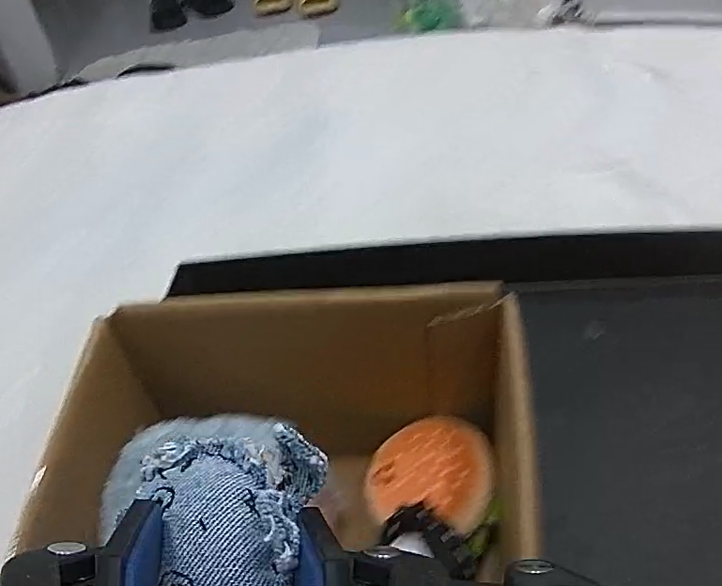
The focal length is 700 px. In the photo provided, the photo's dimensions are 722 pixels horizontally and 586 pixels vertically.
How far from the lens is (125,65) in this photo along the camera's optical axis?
5.649 feet

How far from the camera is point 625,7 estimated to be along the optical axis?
4.771ft

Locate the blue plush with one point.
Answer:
(190, 446)

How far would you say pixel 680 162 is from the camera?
448 millimetres

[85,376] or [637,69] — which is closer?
[85,376]

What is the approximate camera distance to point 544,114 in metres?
0.511

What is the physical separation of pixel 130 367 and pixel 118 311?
26 mm

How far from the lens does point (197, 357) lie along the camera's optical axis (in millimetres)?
263

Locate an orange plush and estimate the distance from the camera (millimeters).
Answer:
(434, 474), 254 millimeters

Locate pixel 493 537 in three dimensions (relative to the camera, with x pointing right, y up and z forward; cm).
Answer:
(5.1, -8.7, 24.2)

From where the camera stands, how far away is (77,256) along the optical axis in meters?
0.466

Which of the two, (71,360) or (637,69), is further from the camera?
(637,69)

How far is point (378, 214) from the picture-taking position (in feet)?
1.480

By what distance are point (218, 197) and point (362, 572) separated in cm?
42.0

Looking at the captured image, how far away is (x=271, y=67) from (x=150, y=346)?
432 mm

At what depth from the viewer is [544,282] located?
0.363 m

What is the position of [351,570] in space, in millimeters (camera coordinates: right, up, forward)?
(0, -41, 99)

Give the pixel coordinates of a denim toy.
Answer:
(218, 578)

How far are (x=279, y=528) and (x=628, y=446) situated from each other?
0.218 meters
